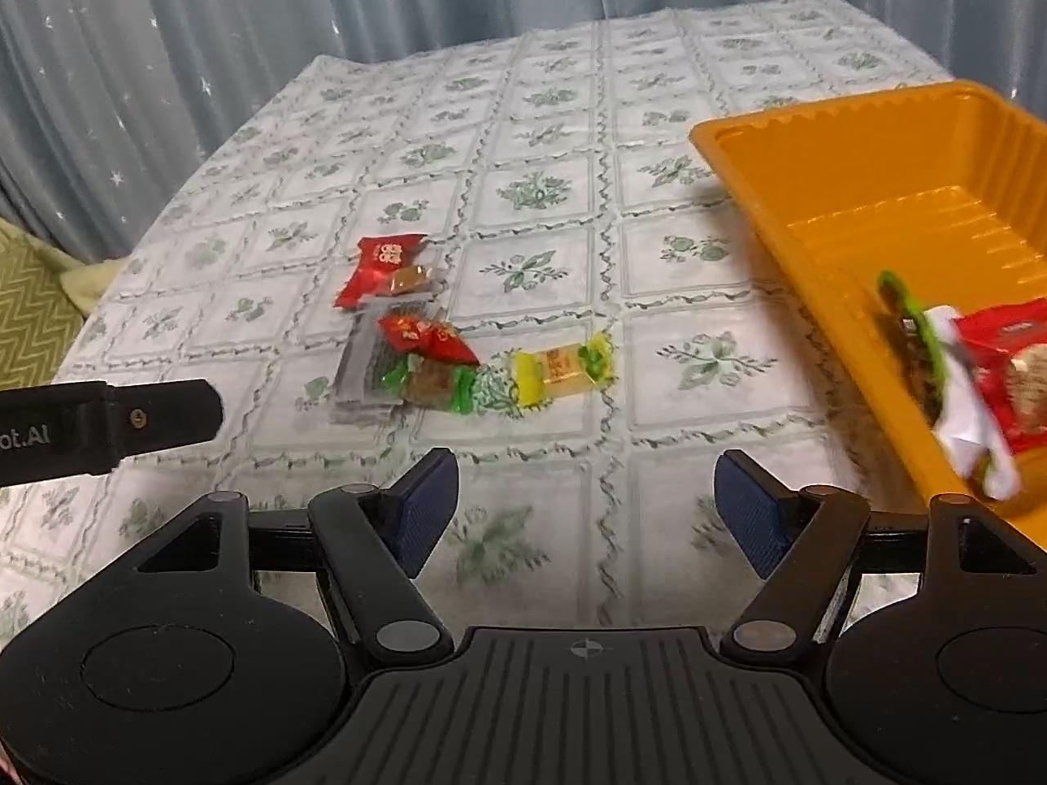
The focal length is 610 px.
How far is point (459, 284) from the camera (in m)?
0.363
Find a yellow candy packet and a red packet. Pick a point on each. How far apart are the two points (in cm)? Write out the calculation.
Yellow candy packet: at (575, 367), depth ≈ 28.0 cm
Red packet: at (426, 337), depth ≈ 28.9 cm
Gap across the image ≈ 7.4 cm
Depth gap = 28.9 - 28.0 = 0.9 cm
Distance = √(gap across the image² + depth gap²) = √(7.4² + 0.9²) = 7.5 cm
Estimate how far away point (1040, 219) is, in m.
0.282
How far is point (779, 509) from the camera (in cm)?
9.7
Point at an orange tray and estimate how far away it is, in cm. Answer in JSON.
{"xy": [945, 187], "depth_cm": 34.8}
